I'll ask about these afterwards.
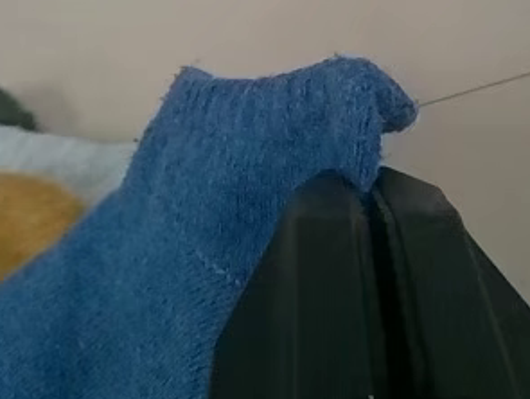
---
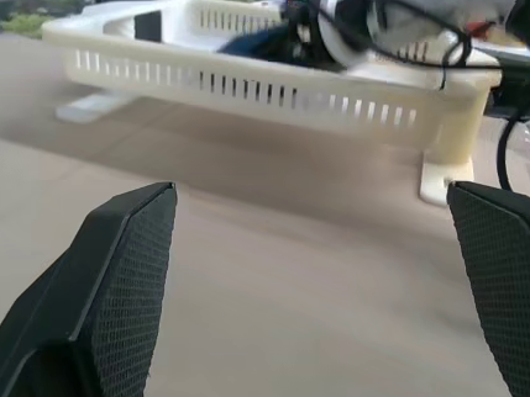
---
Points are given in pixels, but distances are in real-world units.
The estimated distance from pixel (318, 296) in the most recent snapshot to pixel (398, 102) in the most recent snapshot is 13 centimetres.
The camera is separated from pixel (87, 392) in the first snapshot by 12 centimetres.
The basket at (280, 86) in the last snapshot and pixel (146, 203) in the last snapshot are 25 centimetres apart.
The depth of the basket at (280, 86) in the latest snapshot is 33 centimetres.
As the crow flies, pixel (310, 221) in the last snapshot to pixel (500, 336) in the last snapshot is 24 centimetres.
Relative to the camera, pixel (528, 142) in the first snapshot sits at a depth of 15 centimetres.
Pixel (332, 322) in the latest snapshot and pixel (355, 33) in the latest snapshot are 21 centimetres apart.
